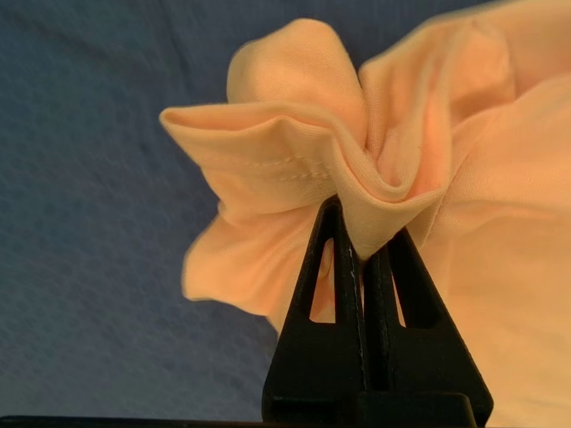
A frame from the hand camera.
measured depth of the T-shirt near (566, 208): 11.6cm
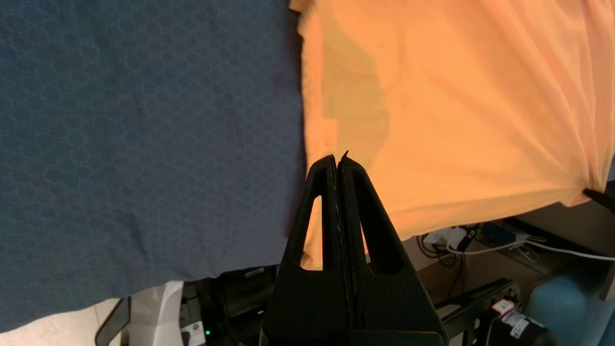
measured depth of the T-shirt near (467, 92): 31.8cm
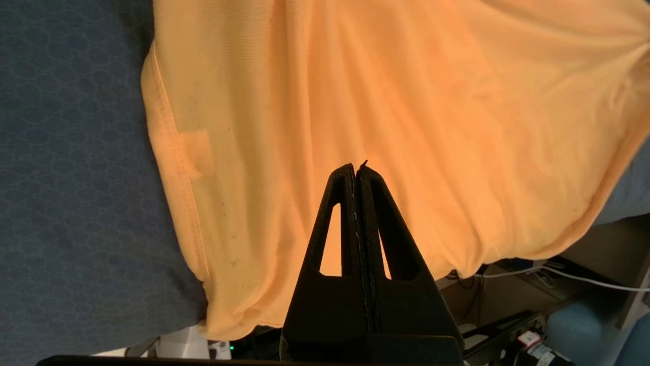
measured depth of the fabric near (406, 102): 22.2cm
